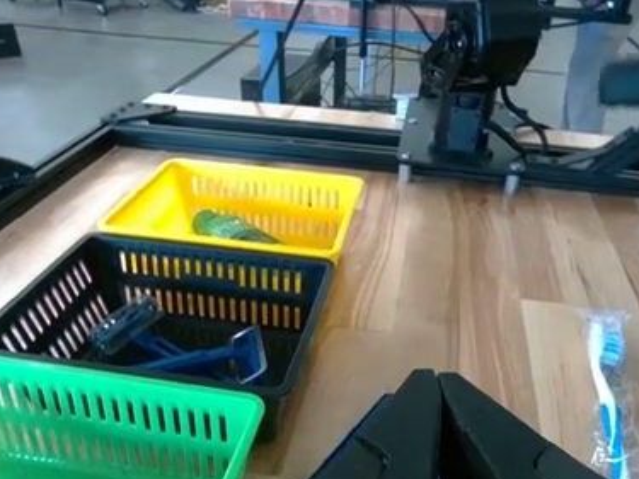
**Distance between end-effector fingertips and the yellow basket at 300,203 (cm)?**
34.7 cm

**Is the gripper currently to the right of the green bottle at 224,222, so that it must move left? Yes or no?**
yes

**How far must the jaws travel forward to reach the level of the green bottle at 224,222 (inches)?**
12.4 in

